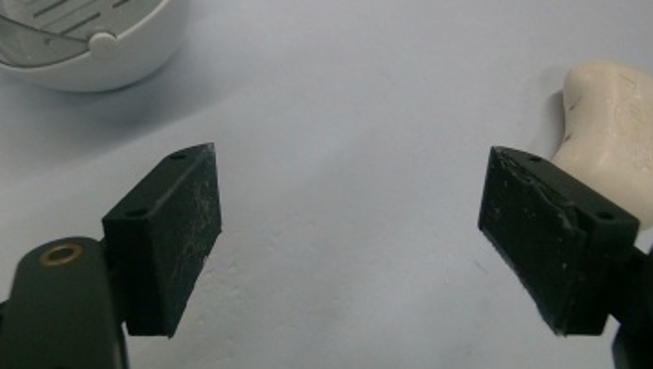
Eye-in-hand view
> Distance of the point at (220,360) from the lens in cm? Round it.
~14cm.
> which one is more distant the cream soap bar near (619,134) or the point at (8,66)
The cream soap bar near (619,134).
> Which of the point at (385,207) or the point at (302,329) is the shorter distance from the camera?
The point at (302,329).
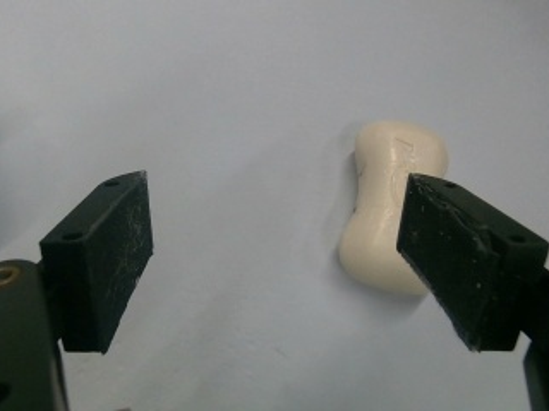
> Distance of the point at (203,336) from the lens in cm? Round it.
~18cm.
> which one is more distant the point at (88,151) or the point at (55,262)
The point at (88,151).
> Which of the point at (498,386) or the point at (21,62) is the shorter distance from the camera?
The point at (498,386).
